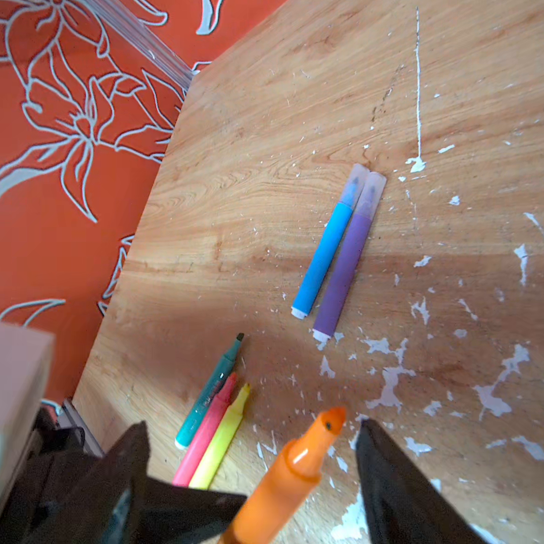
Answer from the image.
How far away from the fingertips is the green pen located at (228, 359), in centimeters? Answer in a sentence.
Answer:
The distance from the fingertips to the green pen located at (228, 359) is 21.5 centimeters.
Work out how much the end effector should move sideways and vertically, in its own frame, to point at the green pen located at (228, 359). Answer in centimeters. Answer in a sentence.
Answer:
The in-plane displacement from the gripper axis to the green pen located at (228, 359) amounts to 2.2 centimeters to the left and 13.1 centimeters down.
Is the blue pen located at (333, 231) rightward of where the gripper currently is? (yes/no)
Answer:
Yes
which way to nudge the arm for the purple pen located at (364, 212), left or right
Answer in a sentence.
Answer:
Aligning the TCP with the purple pen located at (364, 212) requires a shift to the right.
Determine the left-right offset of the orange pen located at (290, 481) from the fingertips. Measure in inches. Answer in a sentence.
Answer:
The left-right offset of the orange pen located at (290, 481) with respect to the end effector is 0.5 inches to the right.
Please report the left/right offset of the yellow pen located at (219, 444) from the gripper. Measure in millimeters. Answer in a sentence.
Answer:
The side offset from the fingertips to the yellow pen located at (219, 444) works out to 28 millimeters to the left.
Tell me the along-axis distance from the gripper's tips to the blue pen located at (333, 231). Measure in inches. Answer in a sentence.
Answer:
The fingertips would draw even with the blue pen located at (333, 231) after a forward move of 7.2 inches.
